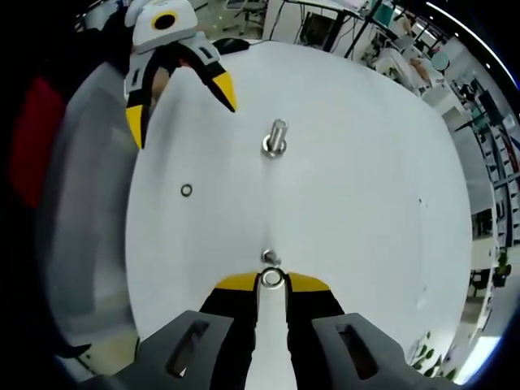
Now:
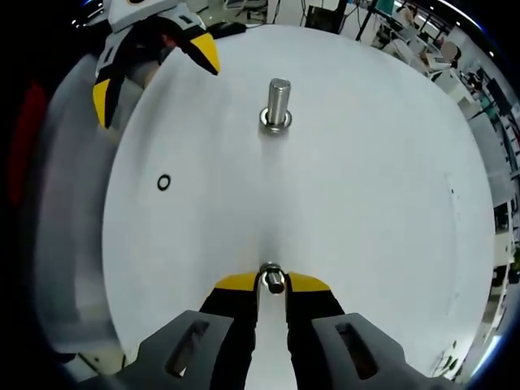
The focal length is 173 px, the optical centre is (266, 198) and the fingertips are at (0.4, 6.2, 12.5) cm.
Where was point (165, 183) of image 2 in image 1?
[187, 191]
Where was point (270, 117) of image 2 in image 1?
[271, 144]
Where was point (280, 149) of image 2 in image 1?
[277, 168]
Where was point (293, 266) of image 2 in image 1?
[290, 266]
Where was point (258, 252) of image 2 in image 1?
[259, 254]
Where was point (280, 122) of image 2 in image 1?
[278, 149]
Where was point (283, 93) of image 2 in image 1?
[282, 131]
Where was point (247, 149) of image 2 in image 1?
[252, 168]
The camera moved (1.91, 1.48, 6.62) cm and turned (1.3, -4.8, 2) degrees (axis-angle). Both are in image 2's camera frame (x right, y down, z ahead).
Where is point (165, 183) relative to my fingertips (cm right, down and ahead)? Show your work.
In image 1: (187, 191)
Lens distortion: too large to triangulate
Depth ≈ 16.9 cm
Right of the camera ≈ -11.3 cm
Down from the camera ≈ -1.7 cm
Offset = (right, down, depth) - fingertips = (-11.3, -1.7, 16.9) - (0.4, 6.2, 12.5) = (-11.7, -7.9, 4.4) cm
Between the fingers? no
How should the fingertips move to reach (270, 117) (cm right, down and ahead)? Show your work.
In image 1: (271, 144)
Lens distortion: too large to triangulate
Depth ≈ 16.7 cm
Right of the camera ≈ 0.5 cm
Down from the camera ≈ -8.5 cm
Offset = (right, down, depth) - fingertips = (0.5, -8.5, 16.7) - (0.4, 6.2, 12.5) = (0.1, -14.7, 4.2) cm
Between the fingers? no
